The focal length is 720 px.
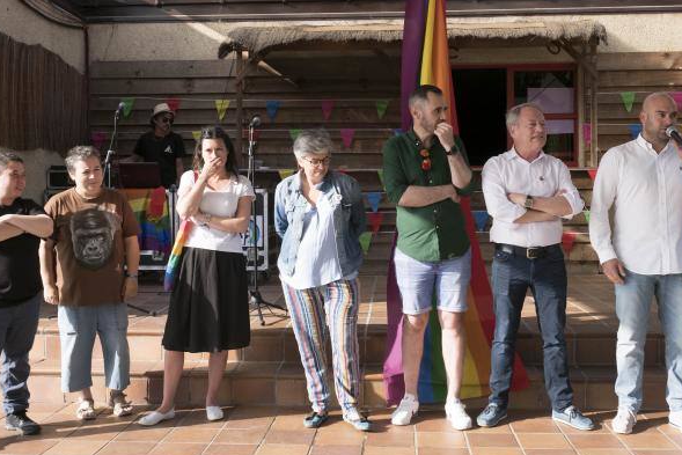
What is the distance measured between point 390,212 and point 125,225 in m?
4.47

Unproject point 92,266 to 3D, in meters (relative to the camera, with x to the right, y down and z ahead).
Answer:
(-1.39, 0.22, 4.05)

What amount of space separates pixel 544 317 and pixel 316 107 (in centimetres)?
525

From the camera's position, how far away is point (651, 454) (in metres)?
3.59

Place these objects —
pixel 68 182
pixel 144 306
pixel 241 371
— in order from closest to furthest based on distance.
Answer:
1. pixel 241 371
2. pixel 144 306
3. pixel 68 182

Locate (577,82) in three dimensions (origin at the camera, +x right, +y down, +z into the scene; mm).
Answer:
(2737, -1678, 8281)

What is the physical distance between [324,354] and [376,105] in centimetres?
501

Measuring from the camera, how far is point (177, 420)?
420cm

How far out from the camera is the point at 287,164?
336 inches

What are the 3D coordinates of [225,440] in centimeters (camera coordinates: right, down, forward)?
(-61, 113, 387)

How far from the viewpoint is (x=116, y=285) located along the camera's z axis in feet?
13.5

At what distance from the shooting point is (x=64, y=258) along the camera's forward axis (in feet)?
13.2

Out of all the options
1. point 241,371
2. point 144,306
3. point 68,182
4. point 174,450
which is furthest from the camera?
point 68,182

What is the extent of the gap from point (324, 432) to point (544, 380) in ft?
4.44

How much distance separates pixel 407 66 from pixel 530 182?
1.06 m

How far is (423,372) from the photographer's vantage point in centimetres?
427

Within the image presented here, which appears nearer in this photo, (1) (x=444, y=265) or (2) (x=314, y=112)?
(1) (x=444, y=265)

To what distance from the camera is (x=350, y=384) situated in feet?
13.1

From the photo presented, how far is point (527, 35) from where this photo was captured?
23.5ft

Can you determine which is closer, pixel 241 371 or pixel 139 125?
pixel 241 371

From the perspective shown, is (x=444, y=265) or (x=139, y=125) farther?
(x=139, y=125)

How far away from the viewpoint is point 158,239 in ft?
22.7

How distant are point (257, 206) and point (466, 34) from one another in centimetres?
271
